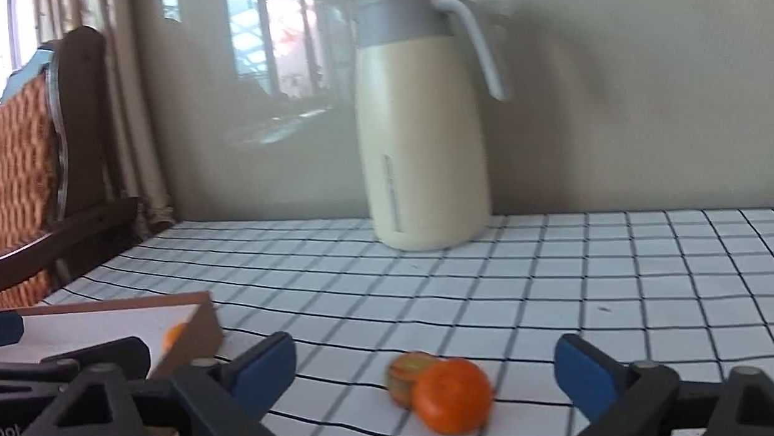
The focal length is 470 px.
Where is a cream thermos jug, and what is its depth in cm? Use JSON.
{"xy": [415, 101], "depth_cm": 44.0}
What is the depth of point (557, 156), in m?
0.54
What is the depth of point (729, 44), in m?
0.43
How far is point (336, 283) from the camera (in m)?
0.45
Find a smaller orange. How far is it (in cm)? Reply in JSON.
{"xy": [450, 395], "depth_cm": 22.7}
